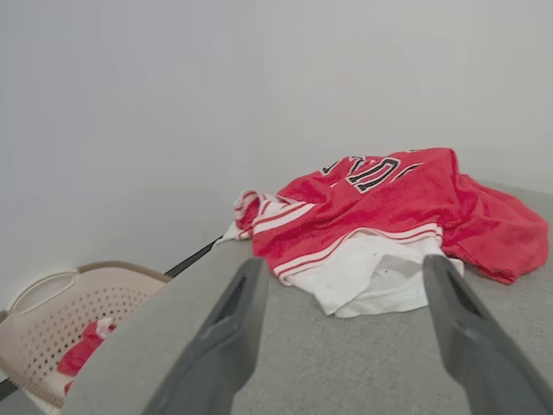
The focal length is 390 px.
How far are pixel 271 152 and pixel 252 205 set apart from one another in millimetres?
588

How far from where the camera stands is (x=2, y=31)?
59.7cm

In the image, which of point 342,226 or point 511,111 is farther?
point 511,111

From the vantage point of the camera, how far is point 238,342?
79mm

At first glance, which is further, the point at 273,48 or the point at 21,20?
the point at 273,48

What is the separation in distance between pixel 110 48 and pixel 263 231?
1.709 ft

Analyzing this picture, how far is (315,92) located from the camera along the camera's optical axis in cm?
85.1

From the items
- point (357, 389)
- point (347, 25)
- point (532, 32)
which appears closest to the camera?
point (357, 389)

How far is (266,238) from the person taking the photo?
38.4cm

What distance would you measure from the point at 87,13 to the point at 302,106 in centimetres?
42.3

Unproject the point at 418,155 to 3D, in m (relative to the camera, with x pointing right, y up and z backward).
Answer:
(0.160, 0.060, -0.425)

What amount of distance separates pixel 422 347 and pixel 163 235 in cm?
76.5

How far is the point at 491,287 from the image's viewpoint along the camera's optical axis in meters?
0.308

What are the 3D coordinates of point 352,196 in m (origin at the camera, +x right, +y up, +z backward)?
(0.084, 0.012, -0.428)

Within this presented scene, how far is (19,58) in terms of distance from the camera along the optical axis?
621 millimetres

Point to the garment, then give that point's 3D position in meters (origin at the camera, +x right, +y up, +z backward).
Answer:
[396,221], at (0.121, -0.015, -0.387)

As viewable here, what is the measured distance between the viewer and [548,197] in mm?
460

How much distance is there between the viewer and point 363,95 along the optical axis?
2.569ft
